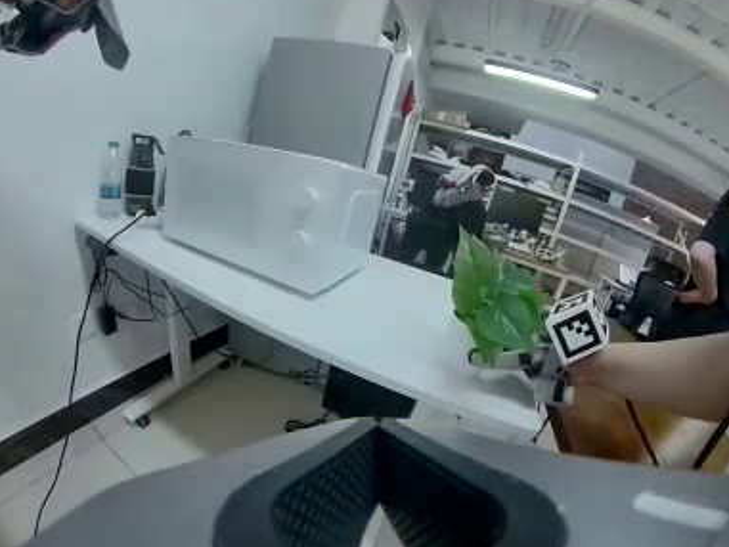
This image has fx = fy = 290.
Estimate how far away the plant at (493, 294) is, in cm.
37.9
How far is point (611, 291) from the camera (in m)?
2.58
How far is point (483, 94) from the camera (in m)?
3.42
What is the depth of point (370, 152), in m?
1.01
